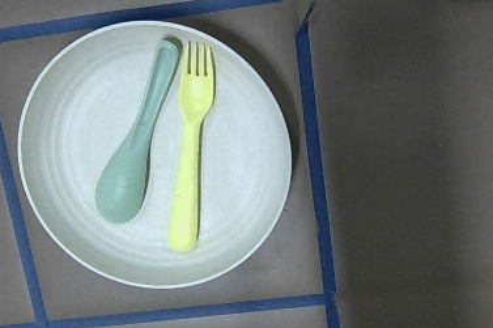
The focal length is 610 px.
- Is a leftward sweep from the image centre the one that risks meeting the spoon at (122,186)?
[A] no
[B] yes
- B
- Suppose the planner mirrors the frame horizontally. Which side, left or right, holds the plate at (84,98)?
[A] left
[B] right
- B
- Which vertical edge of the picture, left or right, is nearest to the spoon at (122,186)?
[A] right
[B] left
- B
